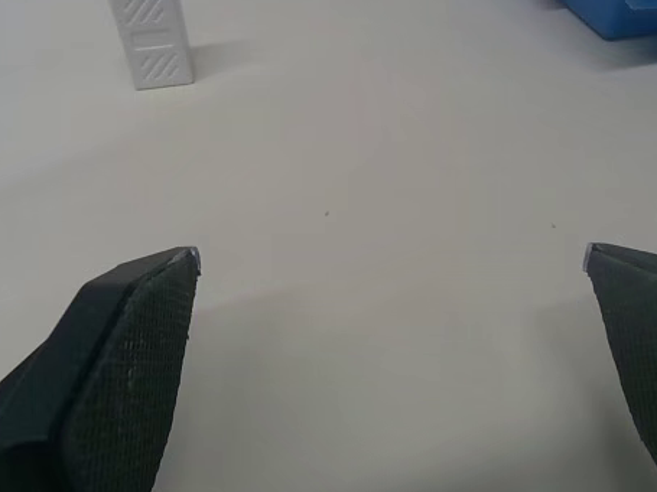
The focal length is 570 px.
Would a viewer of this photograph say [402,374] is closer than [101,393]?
No

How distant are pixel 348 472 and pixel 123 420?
1.65 inches

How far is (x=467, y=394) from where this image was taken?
0.106 meters

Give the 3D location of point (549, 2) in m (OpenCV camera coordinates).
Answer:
(0.088, -0.098, 0.219)

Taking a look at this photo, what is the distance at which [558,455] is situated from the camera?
0.097 metres

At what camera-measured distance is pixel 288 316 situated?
0.115 m

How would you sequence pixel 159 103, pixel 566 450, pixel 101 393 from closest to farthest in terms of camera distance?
pixel 101 393
pixel 566 450
pixel 159 103

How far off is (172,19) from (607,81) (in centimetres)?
13.8

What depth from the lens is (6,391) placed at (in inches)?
2.52

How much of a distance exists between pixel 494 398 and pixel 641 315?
0.033 metres

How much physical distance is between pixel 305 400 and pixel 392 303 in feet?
0.091

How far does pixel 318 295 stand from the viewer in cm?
11.9

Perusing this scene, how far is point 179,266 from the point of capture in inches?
3.65

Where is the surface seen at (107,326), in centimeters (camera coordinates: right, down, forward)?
(-2.7, 1.0, 7.0)

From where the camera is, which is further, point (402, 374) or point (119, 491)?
point (402, 374)

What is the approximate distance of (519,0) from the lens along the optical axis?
22.0cm

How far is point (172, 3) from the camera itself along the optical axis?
0.160 meters

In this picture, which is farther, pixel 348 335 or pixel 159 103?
pixel 159 103

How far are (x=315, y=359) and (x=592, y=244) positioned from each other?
0.178 ft

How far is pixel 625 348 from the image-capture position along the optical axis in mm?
86

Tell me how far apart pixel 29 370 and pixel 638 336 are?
81 mm

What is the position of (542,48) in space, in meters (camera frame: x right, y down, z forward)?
(0.075, -0.070, 0.194)

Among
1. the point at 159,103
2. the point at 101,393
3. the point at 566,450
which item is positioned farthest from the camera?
the point at 159,103
